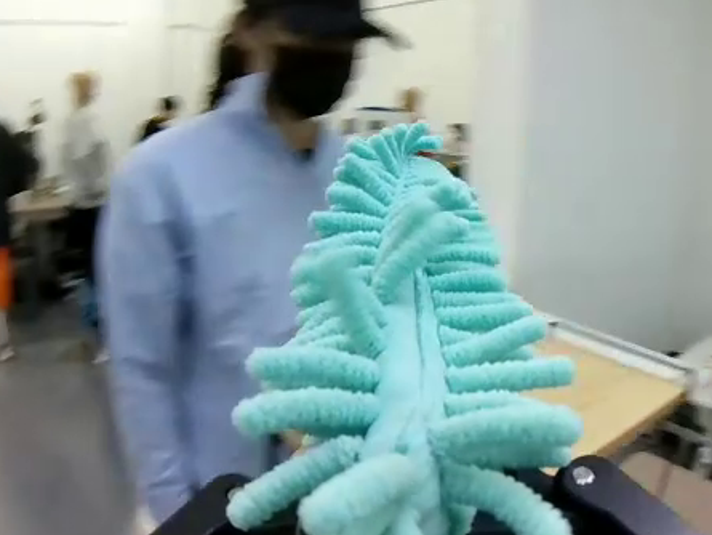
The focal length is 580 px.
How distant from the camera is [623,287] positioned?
8.840 ft

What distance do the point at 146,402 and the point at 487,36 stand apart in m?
1.861

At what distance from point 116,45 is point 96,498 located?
16.164ft

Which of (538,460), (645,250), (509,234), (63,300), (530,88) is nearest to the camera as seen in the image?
(538,460)

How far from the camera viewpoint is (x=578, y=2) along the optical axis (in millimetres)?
2048

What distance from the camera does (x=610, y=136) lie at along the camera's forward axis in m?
2.351

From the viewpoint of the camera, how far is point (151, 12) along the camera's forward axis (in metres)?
5.562

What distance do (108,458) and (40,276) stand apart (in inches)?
83.91

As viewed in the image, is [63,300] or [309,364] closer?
[309,364]

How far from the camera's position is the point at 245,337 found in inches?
28.59

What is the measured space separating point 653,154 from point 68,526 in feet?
10.324

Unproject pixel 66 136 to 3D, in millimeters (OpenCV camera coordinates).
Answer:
(-1588, -694, 2840)

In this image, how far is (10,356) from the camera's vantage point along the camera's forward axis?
316.4 cm

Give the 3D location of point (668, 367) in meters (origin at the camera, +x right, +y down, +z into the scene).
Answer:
(0.363, 0.121, 0.603)

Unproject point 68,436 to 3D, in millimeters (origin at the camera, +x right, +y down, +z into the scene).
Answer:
(-1389, 830, 2488)

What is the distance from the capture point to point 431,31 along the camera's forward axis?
13.866 feet

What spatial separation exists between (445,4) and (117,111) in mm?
3635

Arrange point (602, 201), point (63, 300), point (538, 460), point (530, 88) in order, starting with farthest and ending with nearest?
point (63, 300) → point (602, 201) → point (530, 88) → point (538, 460)

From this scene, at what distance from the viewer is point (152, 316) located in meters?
0.709

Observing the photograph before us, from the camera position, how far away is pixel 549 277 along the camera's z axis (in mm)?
2274

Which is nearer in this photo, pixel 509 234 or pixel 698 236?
pixel 509 234

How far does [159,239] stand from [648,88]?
102.93 inches

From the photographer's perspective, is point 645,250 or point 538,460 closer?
point 538,460
